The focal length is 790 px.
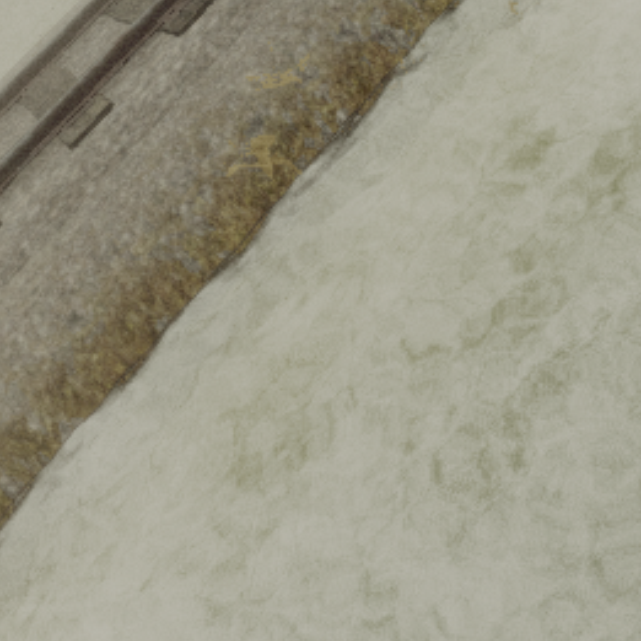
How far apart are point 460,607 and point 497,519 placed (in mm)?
462

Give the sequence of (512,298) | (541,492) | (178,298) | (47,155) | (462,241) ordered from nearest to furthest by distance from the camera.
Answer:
1. (541,492)
2. (512,298)
3. (462,241)
4. (178,298)
5. (47,155)

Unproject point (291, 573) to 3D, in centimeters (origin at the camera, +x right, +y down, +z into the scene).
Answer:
(-18, 140, 498)

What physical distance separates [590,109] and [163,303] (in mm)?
3375

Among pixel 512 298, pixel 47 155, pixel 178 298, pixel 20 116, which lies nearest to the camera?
pixel 512 298

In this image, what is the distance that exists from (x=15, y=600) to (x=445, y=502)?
321 centimetres

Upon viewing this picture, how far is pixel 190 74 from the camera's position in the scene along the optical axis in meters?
6.47

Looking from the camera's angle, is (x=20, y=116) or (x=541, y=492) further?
(x=20, y=116)

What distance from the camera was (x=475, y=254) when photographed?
5363 mm

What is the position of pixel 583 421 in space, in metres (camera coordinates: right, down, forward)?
(1.39, 0.48, 4.41)

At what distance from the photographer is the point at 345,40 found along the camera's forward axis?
233 inches

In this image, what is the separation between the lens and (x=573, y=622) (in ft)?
13.1

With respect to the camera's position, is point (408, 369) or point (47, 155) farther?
point (47, 155)

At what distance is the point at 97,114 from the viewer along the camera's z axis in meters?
6.70

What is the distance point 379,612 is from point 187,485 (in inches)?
70.6

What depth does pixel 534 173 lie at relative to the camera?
542cm

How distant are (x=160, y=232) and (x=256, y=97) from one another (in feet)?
4.21

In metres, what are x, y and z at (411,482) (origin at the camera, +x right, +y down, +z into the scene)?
(0.51, 0.87, 4.82)

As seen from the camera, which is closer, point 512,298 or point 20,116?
point 512,298

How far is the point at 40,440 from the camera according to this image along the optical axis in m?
5.77

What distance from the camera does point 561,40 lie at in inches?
235

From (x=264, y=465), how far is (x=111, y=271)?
5.84 ft

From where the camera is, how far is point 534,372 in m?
4.71
